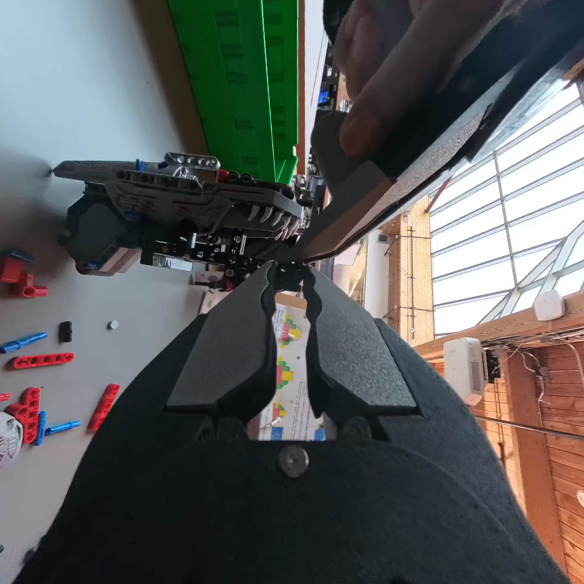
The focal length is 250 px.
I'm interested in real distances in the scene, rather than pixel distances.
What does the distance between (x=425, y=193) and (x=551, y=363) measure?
3.868 metres

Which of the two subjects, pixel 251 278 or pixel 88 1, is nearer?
pixel 251 278

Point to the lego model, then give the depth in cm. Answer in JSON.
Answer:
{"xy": [177, 218], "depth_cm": 14.5}

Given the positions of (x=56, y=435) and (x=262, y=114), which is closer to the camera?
(x=56, y=435)

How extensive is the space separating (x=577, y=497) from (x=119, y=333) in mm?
3924

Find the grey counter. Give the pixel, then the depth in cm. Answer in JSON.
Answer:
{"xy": [79, 95], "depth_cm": 17.8}

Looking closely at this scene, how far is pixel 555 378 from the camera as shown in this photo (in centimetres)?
262.8

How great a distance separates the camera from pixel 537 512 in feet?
8.085

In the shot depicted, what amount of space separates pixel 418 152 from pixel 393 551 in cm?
11.6

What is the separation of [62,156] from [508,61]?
0.251 m

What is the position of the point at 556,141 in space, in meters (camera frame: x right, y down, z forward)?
(4.478, -2.552, 4.149)

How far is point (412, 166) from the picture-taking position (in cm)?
10.0

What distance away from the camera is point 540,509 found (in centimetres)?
246.6

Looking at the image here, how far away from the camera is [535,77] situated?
87 millimetres

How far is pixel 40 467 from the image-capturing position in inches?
7.28

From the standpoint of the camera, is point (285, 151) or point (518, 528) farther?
point (285, 151)

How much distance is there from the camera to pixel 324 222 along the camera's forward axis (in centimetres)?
12.3

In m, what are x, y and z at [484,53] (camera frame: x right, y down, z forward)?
(0.064, -0.079, 0.081)

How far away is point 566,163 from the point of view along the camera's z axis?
3930mm
